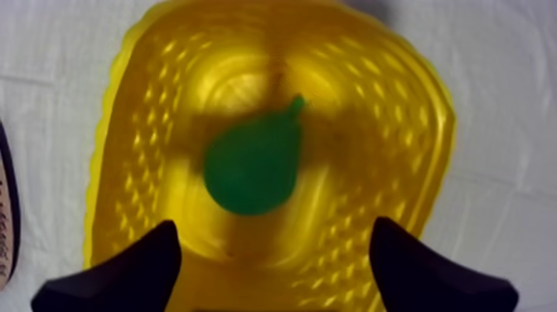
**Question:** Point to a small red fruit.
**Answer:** not visible

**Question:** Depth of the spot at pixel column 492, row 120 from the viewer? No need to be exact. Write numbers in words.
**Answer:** twenty-seven centimetres

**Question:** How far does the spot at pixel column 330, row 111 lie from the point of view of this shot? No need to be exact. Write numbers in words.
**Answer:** twenty-four centimetres

